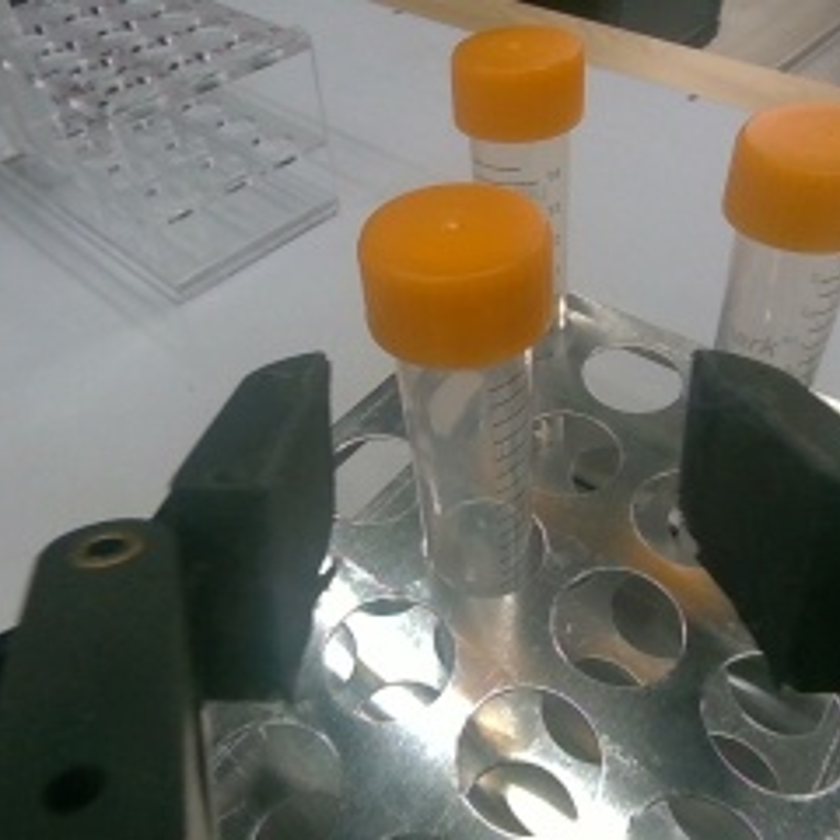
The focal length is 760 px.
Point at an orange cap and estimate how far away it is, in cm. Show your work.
Position in the image: (456, 239)
Opposite edges: (362, 274), (551, 274)
Size in the image = 551 - 362 = 189 px
Real size ~ 2.0 cm
Depth = focal length * real size / size in the image = 760 * 2.0 / 189 = 8.0 cm
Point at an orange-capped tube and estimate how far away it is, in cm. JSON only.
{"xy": [817, 166], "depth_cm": 9.3}
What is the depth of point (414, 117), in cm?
37.5
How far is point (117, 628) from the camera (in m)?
0.061
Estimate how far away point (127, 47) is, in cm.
26.9
